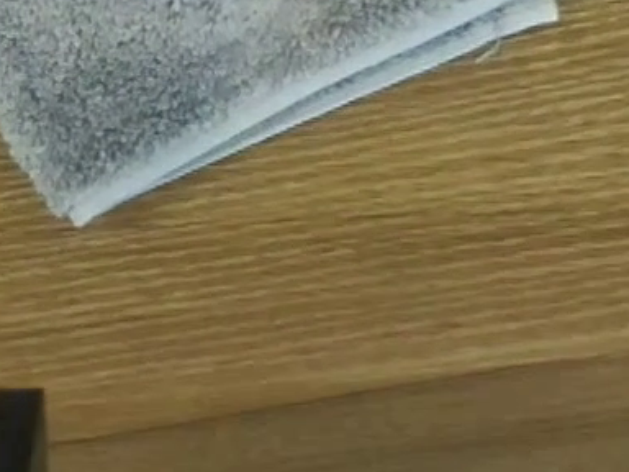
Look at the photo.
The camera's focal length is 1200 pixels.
camera to the point at (490, 179) distance pls
(in centimeters) -> 33.6 cm
Can you measure the point at (241, 63) to the point at (490, 179)? (in centimeters) -> 7.5 cm
From this vantage point, how far off is the point at (61, 418)? (in centimeters) -> 35.1 cm
How far does the point at (439, 131) lie from the point of view of this shot? (in centimeters) -> 33.3 cm
Compute the depth of the point at (241, 63) in camera coordinates. (in centimeters) -> 32.4 cm
